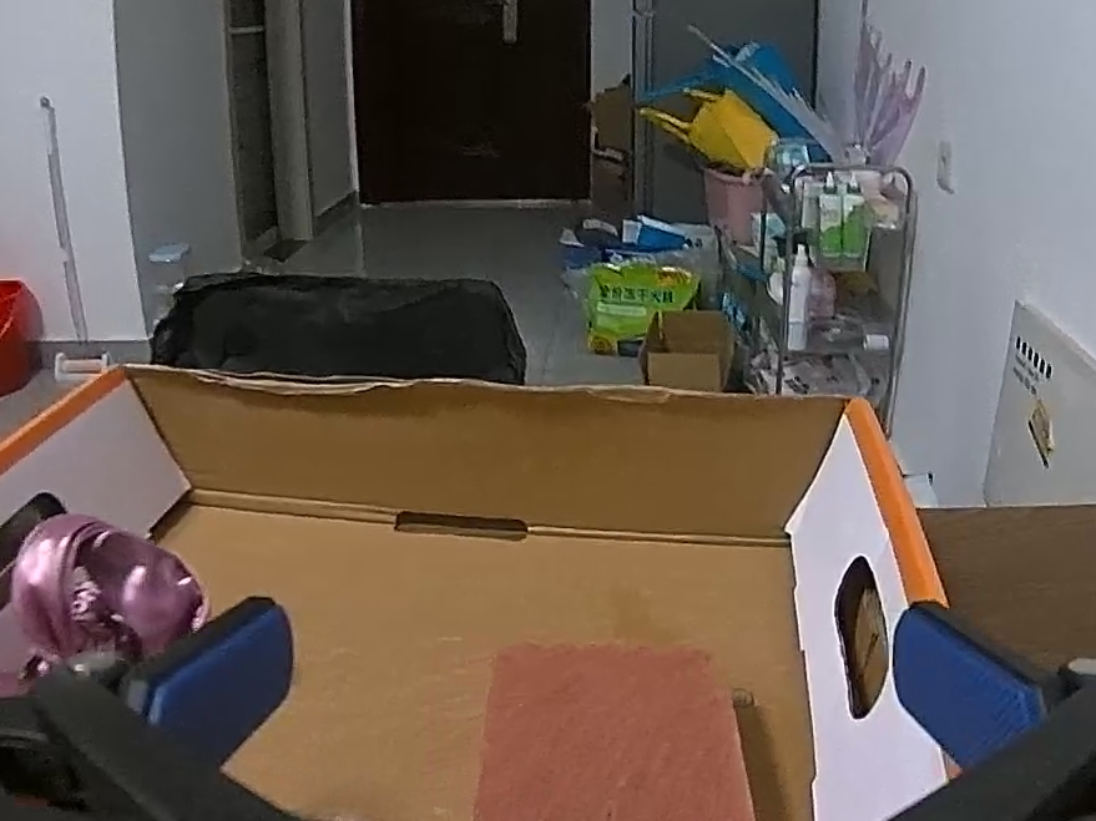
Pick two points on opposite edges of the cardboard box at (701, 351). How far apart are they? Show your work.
Real span ≈ 20.2 cm
Opposite edges: (642, 351), (735, 351)
Apparent span = 735 − 642 = 93 px
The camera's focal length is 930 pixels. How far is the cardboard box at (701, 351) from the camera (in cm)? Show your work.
Distance = focal length × real span / apparent span = 930 × 20.2 / 93 = 202.0 cm
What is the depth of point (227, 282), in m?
1.146
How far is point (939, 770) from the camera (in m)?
0.173
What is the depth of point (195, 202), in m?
2.875
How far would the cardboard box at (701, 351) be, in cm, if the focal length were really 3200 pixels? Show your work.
Distance = focal length × real span / apparent span = 3200 × 20.2 / 93 = 695.1 cm
